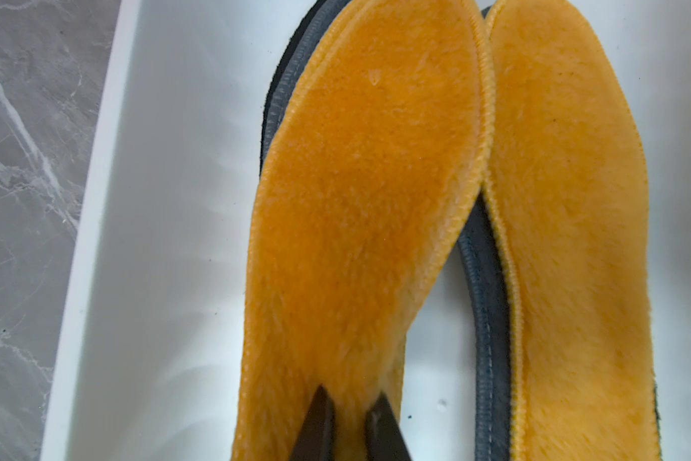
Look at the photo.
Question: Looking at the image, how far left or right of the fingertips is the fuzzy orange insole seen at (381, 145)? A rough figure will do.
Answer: 0.01 meters to the right

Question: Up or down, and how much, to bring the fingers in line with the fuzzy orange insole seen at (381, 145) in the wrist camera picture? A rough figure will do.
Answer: 0.06 meters up

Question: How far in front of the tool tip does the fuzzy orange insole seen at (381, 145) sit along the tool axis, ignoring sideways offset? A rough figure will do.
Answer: 0.05 meters

